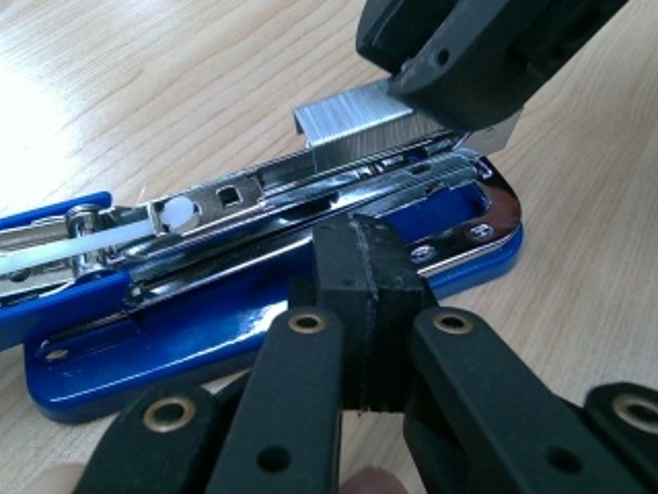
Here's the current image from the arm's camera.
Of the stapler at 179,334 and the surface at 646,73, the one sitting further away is the surface at 646,73.
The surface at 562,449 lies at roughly 4 cm from the camera.
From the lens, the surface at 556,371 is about 11 cm away.
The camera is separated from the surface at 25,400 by 10 cm.
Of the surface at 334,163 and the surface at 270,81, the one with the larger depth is the surface at 270,81.
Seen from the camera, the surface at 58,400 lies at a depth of 9 cm.
